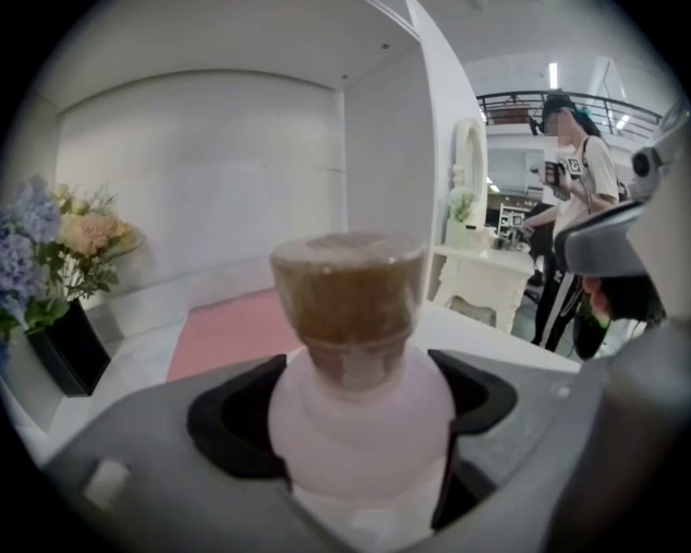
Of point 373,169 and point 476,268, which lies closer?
point 373,169

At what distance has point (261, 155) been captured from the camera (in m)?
0.269

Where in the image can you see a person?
[570, 215]

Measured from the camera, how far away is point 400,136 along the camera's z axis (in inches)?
9.31

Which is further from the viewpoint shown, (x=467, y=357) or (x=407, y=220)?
(x=407, y=220)

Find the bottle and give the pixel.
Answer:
[352,368]

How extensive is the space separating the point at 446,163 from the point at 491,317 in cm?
81.7

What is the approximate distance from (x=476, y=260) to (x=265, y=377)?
82.4cm

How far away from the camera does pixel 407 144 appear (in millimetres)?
233

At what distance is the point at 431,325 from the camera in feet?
0.786

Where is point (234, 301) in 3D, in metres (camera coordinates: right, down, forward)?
(-0.219, 0.050, 0.290)

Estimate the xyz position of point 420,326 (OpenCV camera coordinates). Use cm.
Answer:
(11.7, 7.9, 23.9)

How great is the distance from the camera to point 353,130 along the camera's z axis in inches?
12.43

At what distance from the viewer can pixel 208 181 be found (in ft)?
0.753

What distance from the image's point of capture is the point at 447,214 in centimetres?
79.2

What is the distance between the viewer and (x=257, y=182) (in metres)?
0.284

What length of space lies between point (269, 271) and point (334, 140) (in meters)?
0.356

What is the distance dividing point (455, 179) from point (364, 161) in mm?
720

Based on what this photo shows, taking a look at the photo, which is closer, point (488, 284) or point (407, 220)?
point (407, 220)
